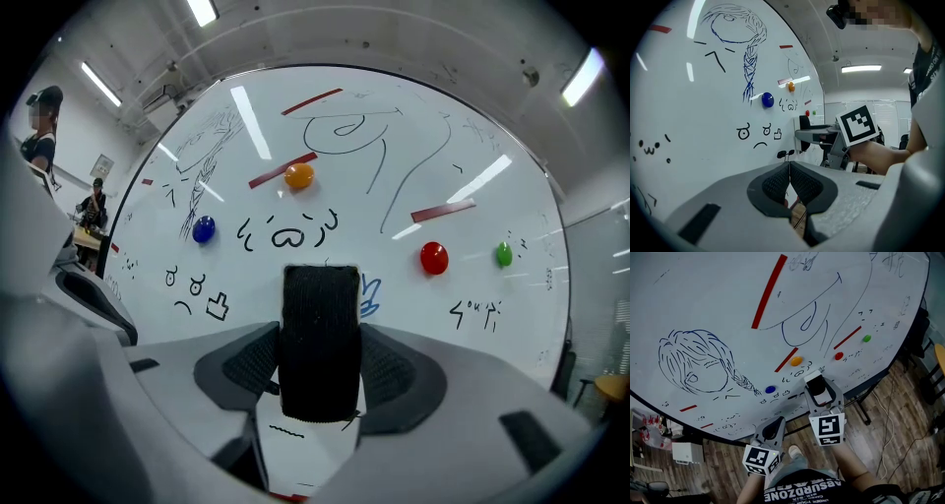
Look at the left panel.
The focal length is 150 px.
Which object, the eraser at (x=320, y=338) or point (x=239, y=143), has more distance to the camera?
Answer:
Point (x=239, y=143).
Quick one: depth of point (x=355, y=167)?
Answer:
Approx. 14.3 centimetres.
Give me the range from the camera to point (x=335, y=124).
Answer:
Approx. 16.1 centimetres.
Assess if point (x=295, y=271) is at a larger distance from the camera than point (x=312, y=163). Write 1 for yes and 0 for no.
Answer:
0
Estimate the distance between the camera and point (x=306, y=250).
Answer:
Approx. 12.7 centimetres.
Depth estimate for point (x=371, y=211), please.
Answer:
Approx. 13.1 centimetres.
